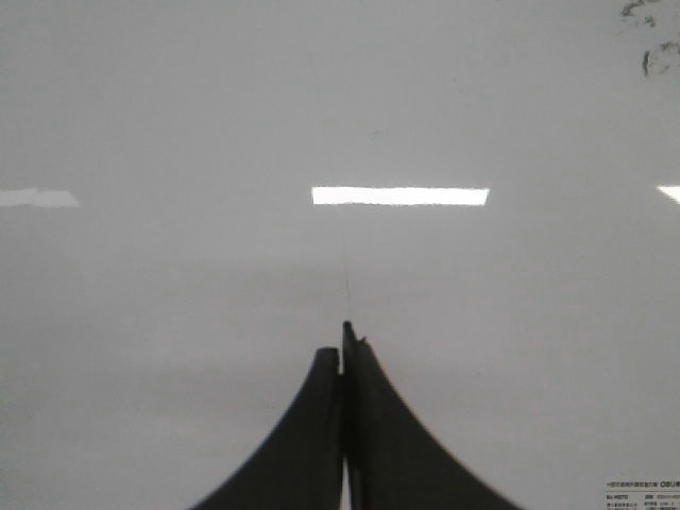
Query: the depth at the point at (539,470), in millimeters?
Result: Estimated at 294 mm.
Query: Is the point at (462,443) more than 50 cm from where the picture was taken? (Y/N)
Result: N
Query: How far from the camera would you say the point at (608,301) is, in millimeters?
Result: I'd estimate 297 mm.
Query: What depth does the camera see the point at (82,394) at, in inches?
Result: Roughly 12.6 in from the viewpoint.
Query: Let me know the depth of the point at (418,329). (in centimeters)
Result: Depth: 30.3 cm.
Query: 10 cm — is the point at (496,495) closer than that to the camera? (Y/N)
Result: Y
